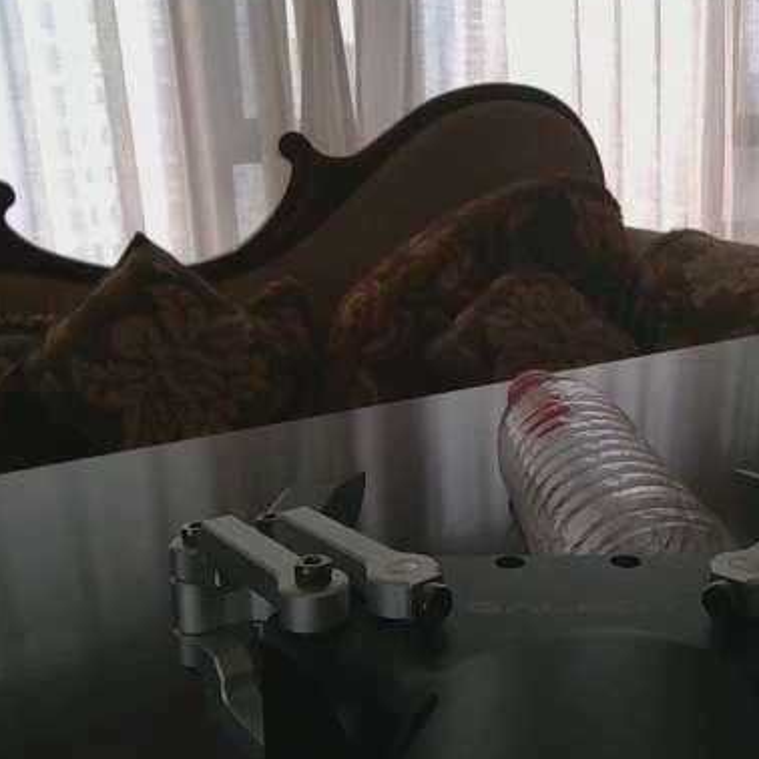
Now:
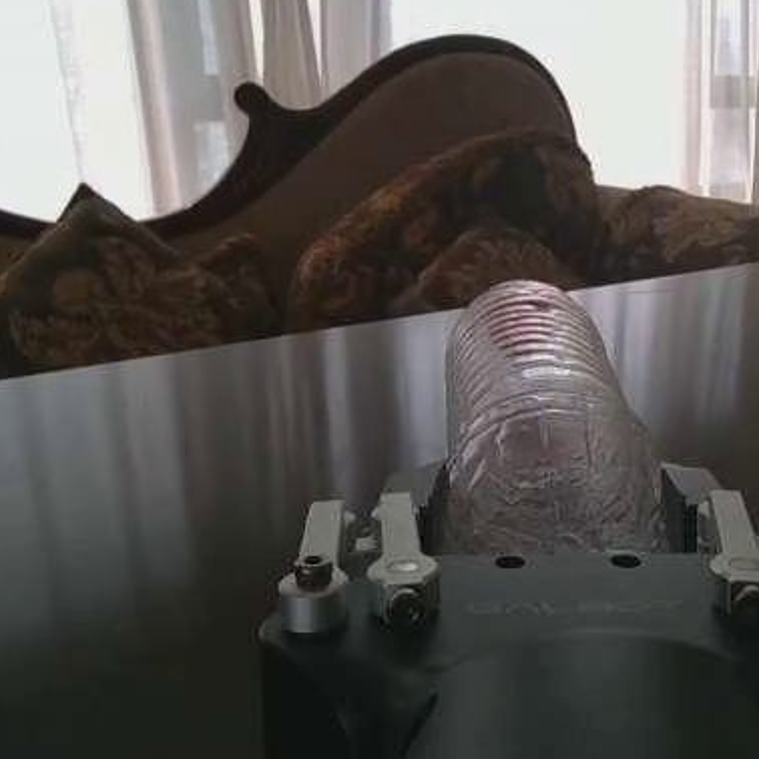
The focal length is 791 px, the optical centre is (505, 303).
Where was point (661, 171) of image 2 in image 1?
[685, 203]
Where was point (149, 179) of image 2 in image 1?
[190, 220]
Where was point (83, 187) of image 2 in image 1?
[138, 236]
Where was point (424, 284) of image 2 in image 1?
[460, 328]
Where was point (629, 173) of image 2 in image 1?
[653, 211]
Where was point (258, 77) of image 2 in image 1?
[296, 122]
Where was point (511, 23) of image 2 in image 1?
[538, 64]
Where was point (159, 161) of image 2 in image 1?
[200, 201]
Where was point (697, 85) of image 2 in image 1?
[720, 124]
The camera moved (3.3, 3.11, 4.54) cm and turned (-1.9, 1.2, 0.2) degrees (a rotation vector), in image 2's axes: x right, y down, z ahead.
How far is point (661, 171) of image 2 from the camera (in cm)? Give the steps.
Match in image 1: (685, 203)
Lens distortion: small
Corrected for the turn = (685, 203) rotated by (1.9, -1.2, -0.2) degrees = (668, 176)
Disparity in x = 668 - 661 = 7 px, too small to triangulate
Depth ≈ 289.8 cm
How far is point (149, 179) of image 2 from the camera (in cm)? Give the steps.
Match in image 1: (190, 220)
Lens distortion: small
Corrected for the turn = (190, 220) rotated by (1.9, -1.2, -0.2) degrees = (169, 194)
Disparity in x = 169 - 149 = 20 px
Pixels from centre = 169 - 505 = -336 px
Depth = (focal length × move right - pixels from centre × move ahead) / disparity = (791 × 3.3 - (-336) × 4.54) / 20 = (2610.3 - (-1525.44)) / 20 = 4135.74 / 20 = 206.8 cm
